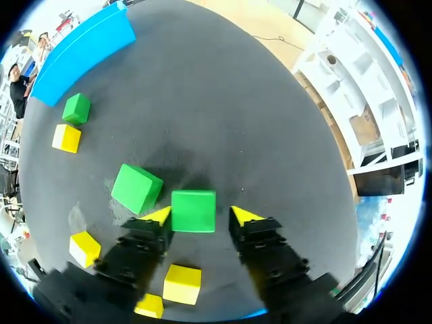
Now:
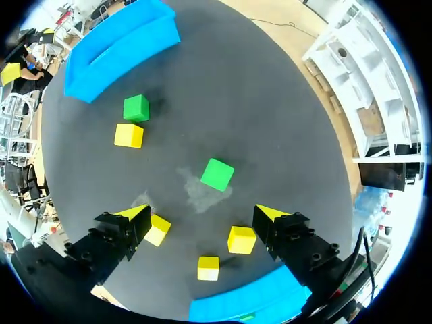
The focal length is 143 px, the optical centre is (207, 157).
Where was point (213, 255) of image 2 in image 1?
[153, 292]
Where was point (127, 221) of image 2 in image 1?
on the gripper
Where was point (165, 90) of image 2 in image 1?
[106, 89]
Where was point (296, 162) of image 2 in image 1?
[268, 174]
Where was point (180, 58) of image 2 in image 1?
[130, 55]
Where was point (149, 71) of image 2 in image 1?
[100, 72]
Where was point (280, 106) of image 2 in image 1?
[240, 95]
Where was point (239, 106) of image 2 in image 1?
[179, 98]
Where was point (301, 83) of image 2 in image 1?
[273, 69]
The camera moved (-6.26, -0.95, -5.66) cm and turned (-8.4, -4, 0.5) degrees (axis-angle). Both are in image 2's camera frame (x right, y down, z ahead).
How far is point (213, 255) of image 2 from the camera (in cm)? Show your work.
Match in image 1: (153, 292)
Lens distortion: too large to triangulate
Depth ≈ 18.1 cm
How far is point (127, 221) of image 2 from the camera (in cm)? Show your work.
Match in image 1: it moves with the camera, so can't triangulate
Depth ≈ 6.5 cm
